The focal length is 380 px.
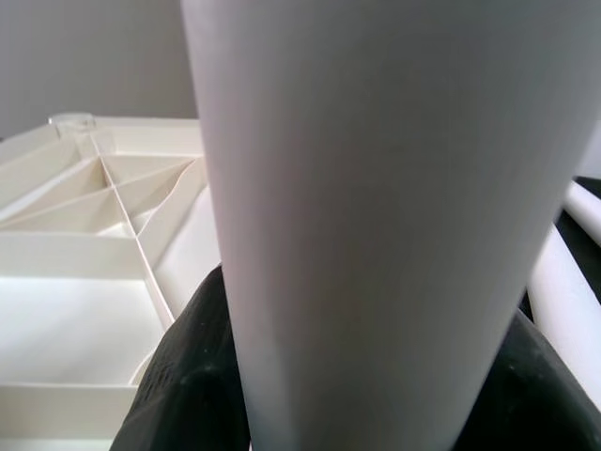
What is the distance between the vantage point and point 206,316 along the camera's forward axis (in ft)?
0.209

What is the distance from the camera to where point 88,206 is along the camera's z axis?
0.300 meters

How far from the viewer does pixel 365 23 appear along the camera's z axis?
0.128 feet

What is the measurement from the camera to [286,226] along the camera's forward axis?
51mm

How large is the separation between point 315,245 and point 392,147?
0.016 m

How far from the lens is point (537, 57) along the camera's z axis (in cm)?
4.1

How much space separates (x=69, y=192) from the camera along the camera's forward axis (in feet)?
1.091

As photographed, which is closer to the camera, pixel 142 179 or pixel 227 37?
pixel 227 37

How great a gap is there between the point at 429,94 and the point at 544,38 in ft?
0.042

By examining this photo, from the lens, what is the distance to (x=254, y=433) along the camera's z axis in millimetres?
63

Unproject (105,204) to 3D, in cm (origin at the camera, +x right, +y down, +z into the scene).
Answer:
(-15.7, -1.5, 30.6)

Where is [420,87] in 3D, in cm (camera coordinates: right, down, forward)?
(1.3, -1.5, 4.1)

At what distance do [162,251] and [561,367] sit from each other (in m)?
0.241

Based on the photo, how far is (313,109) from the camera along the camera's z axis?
0.043 meters

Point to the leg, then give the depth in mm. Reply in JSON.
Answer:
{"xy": [385, 215], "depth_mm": 48}

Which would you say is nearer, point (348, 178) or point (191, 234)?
point (348, 178)

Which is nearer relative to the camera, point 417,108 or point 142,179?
point 417,108
